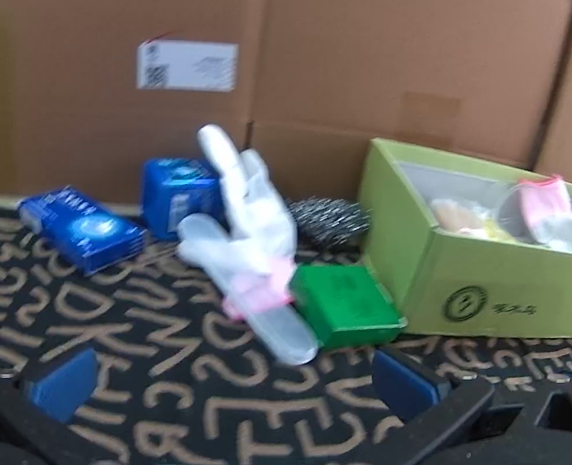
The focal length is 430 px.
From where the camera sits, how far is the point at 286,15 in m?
0.332

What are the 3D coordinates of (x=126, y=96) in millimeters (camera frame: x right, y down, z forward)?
(-135, -119, 342)

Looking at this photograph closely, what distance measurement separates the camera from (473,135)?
0.429 meters

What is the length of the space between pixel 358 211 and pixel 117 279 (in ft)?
0.690

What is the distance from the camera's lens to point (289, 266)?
338 mm

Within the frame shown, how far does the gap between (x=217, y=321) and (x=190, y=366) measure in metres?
0.044

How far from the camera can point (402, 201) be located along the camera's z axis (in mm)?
313

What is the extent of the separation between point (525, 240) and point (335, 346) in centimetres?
26.9

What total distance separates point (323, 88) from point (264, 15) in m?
0.084

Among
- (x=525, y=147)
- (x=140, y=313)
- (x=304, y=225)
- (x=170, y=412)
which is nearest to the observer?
(x=170, y=412)

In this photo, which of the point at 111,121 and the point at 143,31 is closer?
the point at 143,31

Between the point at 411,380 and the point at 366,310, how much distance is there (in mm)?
179

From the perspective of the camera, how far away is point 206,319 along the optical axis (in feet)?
0.911

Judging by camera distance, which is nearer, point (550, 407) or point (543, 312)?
point (550, 407)

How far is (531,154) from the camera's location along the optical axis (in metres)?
0.458

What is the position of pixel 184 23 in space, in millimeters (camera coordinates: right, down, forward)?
(-80, -174, 319)

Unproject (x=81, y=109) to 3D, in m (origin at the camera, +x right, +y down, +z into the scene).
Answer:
(-0.178, -0.111, 0.339)

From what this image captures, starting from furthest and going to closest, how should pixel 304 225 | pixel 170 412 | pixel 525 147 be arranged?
pixel 525 147
pixel 304 225
pixel 170 412

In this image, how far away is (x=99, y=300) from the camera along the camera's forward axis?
0.886 ft

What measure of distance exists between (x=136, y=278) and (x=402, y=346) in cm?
19.8

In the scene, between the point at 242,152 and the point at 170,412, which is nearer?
the point at 170,412

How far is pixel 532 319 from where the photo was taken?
31.2 cm

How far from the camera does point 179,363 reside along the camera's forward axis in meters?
0.240
